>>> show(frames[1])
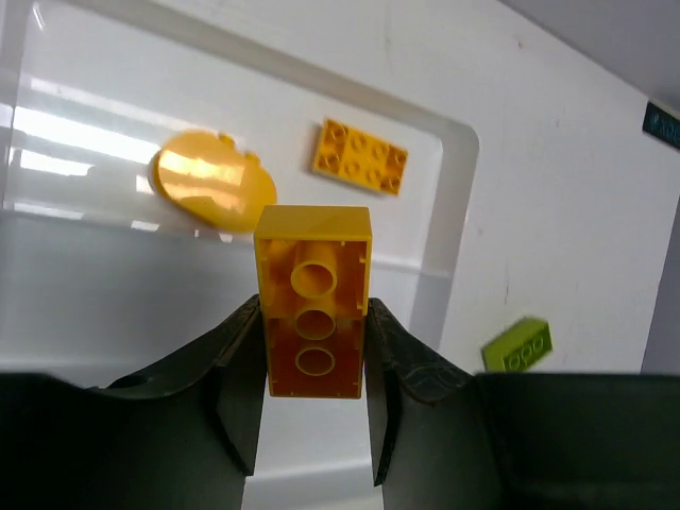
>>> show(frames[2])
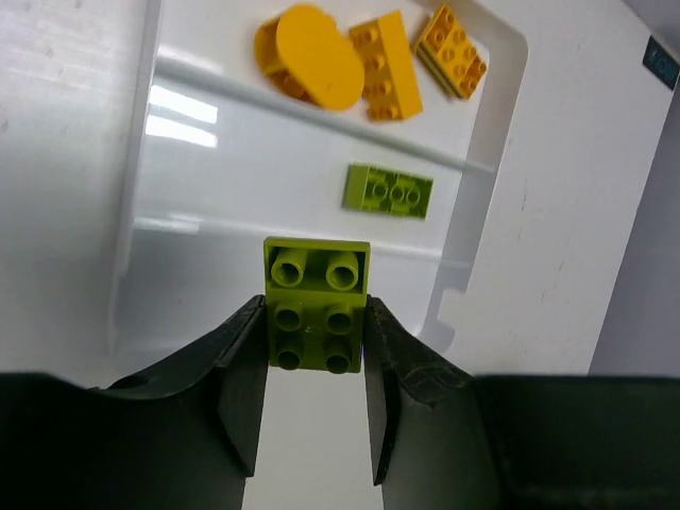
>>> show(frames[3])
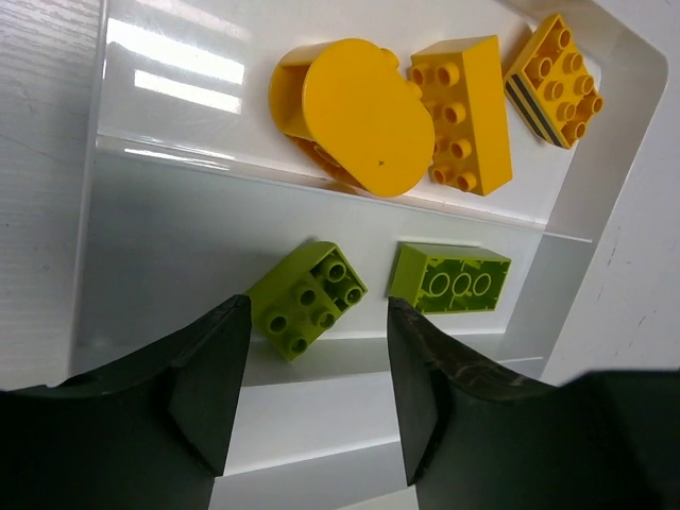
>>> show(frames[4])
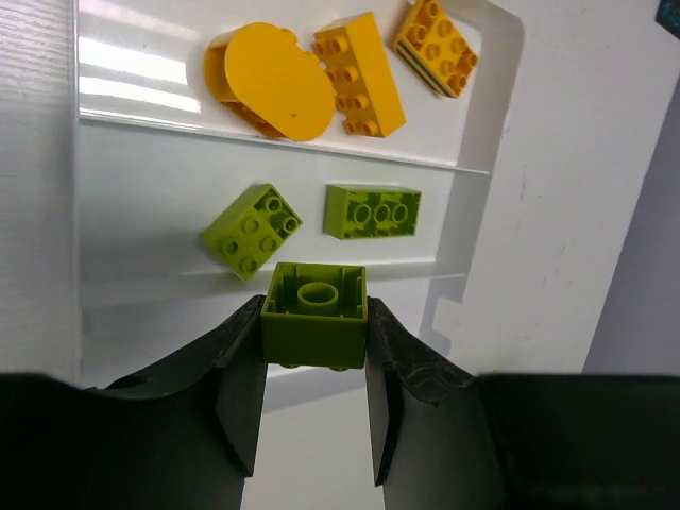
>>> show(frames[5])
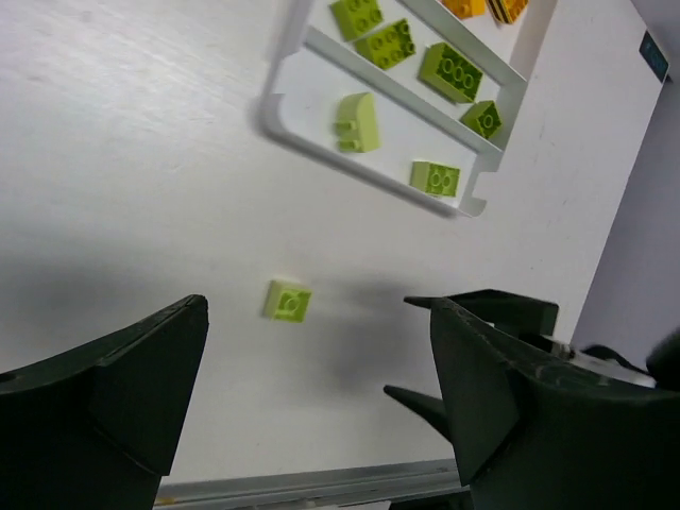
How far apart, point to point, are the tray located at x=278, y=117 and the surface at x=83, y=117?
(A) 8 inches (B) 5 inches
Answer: B
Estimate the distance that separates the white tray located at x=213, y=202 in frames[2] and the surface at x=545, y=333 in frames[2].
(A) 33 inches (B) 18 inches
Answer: B
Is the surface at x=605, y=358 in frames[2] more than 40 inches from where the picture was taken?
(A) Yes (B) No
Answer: B
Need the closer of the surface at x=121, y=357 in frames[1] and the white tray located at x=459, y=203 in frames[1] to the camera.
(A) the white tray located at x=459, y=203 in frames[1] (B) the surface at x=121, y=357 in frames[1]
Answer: B
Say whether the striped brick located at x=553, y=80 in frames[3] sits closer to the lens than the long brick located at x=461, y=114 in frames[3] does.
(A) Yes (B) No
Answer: B
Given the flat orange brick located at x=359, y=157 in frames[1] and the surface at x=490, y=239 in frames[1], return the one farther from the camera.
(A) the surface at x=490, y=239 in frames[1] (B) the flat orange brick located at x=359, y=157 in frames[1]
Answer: A
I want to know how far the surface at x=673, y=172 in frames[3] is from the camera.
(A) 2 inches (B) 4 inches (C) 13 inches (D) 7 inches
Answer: C
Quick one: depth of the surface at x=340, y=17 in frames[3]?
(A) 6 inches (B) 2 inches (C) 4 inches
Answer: A
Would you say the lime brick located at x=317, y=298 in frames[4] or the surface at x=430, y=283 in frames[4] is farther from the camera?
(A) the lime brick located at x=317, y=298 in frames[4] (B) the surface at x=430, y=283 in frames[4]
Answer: B
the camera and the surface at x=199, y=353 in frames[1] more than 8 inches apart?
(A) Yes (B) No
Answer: B
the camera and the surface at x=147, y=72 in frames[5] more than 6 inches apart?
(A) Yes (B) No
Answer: A
